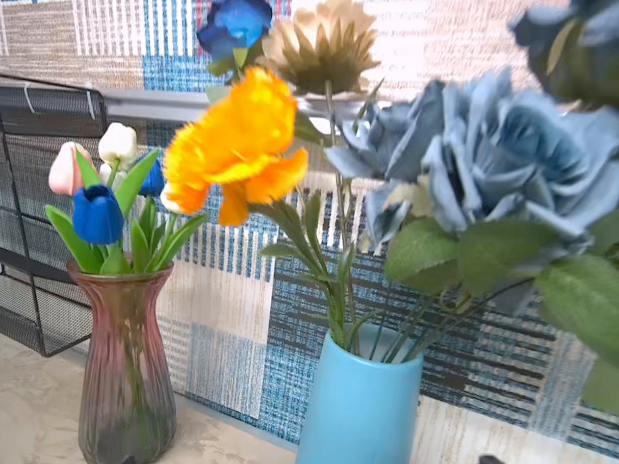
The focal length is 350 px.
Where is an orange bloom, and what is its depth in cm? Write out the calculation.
Position in the image: (227, 150)
Edges: (176, 212), (297, 107)
Size in pixels = sqrt((297 - 176)^2 + (212 - 107)^2) = 160 px
Real size ≈ 8.0 cm
Distance = focal length * real size / size in pixels = 350 * 8.0 / 160 = 17.5 cm
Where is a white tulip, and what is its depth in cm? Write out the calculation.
Position in the image: (118, 144)
Edges: (118, 122), (118, 159)
Size in pixels = 159 - 122 = 37 px
Real size ≈ 3.8 cm
Distance = focal length * real size / size in pixels = 350 * 3.8 / 37 = 35.9 cm
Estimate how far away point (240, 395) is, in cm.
51.2
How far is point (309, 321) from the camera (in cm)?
44.9
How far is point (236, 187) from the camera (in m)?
0.173
